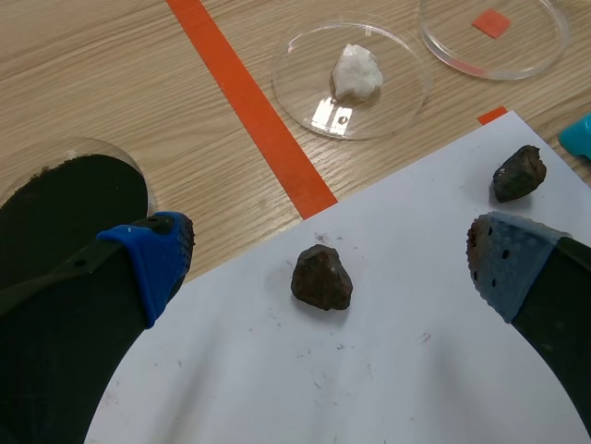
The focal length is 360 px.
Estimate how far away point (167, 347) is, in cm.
15.4
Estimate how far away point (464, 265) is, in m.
0.17
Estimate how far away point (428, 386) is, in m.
0.15
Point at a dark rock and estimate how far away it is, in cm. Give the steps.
Location: (322, 276)
Endpoints: (294, 267), (352, 287)
Apparent size = √((352 − 294)² + (287 − 267)²) = 61 px
Physical size ≈ 2.5 cm
Distance = focal length × physical size ÷ apparent size = 360 × 2.5 ÷ 61 = 14.8 cm
